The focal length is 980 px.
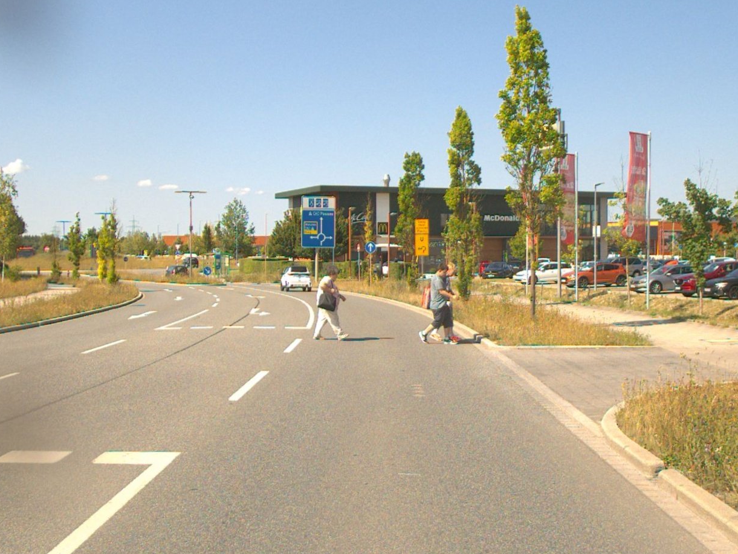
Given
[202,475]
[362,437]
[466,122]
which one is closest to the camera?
[202,475]

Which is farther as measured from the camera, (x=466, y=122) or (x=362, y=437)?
(x=466, y=122)

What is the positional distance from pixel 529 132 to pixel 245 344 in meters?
8.39

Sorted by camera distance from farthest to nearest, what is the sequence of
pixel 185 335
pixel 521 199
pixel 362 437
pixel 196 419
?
pixel 521 199 → pixel 185 335 → pixel 196 419 → pixel 362 437

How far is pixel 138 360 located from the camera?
15455 mm

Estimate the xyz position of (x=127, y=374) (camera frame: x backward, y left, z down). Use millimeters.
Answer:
(-13685, 3378, 1297)

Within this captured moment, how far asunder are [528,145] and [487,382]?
10200mm

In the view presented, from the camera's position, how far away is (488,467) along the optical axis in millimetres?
7551

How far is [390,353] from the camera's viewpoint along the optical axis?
1710 centimetres

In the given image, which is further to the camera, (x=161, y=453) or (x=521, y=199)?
(x=521, y=199)

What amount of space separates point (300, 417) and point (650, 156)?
3083 cm

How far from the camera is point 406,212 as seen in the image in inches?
1741

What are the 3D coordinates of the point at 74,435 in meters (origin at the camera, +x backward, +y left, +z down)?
(-8.63, 2.61, 1.33)

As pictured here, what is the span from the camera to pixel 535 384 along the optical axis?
12918 mm

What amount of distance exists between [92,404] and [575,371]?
23.3 feet

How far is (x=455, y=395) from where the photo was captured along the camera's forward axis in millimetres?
11676

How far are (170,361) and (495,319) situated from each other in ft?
33.0

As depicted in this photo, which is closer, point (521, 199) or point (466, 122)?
point (521, 199)

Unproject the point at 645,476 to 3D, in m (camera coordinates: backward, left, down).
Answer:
(-7.29, -2.07, 1.42)

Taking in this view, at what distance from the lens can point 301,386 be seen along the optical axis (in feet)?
40.6

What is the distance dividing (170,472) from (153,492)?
0.64 m

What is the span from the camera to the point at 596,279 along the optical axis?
2238 inches

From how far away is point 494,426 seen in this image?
31.0 feet
